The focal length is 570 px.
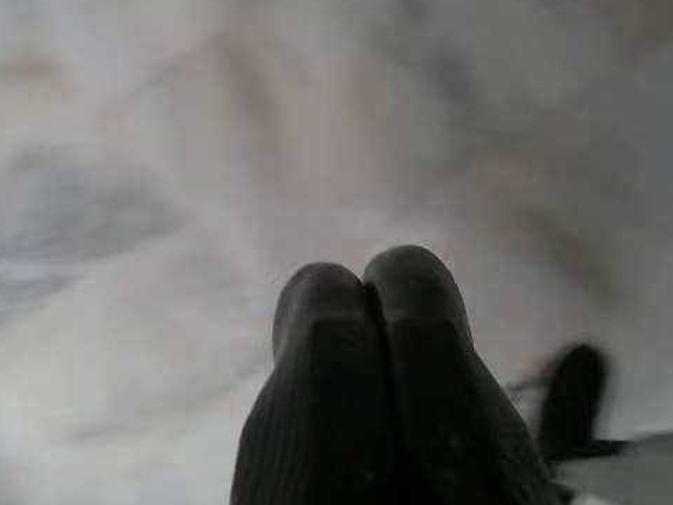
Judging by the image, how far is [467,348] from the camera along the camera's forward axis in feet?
0.23

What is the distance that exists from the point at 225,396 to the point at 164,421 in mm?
70

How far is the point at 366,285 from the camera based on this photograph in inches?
3.45

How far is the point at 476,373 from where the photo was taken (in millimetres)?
66

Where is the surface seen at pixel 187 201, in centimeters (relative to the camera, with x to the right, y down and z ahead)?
(-15.8, -5.4, 59.9)

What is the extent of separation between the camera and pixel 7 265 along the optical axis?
0.60m

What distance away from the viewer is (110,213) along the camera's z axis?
0.60 m

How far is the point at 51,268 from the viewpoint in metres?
0.59

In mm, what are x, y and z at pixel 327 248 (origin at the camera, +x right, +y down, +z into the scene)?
(-10, -3, 613)

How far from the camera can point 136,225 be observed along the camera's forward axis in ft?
1.96

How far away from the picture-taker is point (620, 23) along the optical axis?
0.79 meters

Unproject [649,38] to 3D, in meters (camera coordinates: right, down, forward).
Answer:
(0.434, -0.296, 0.795)

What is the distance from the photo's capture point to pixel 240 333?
0.61 m
